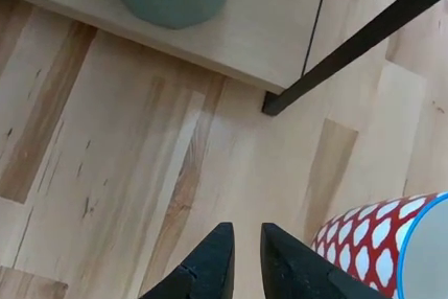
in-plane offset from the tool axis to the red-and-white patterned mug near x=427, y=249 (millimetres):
right 116, then down 55
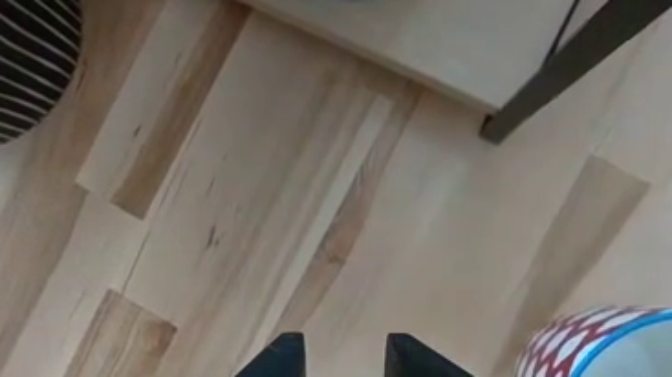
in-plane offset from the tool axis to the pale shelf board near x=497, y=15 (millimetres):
right 71, then up 66
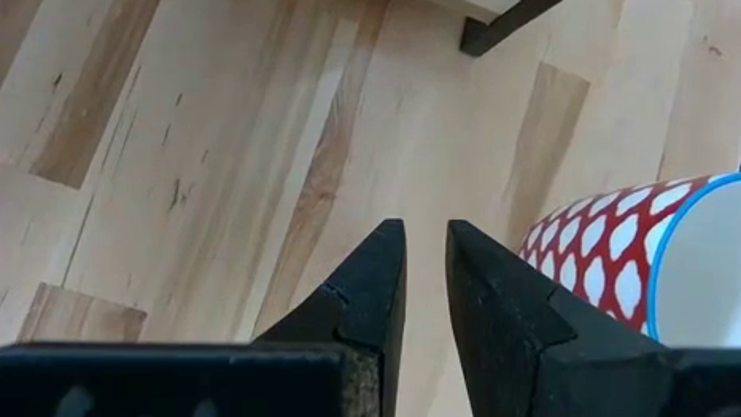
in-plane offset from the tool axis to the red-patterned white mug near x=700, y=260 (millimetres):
right 117, then down 55
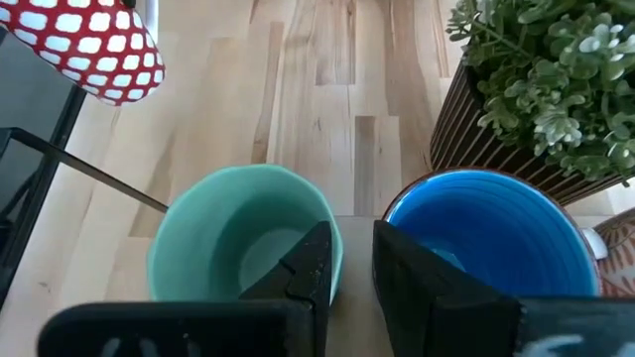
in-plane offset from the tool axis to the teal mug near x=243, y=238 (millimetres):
left 61, then down 50
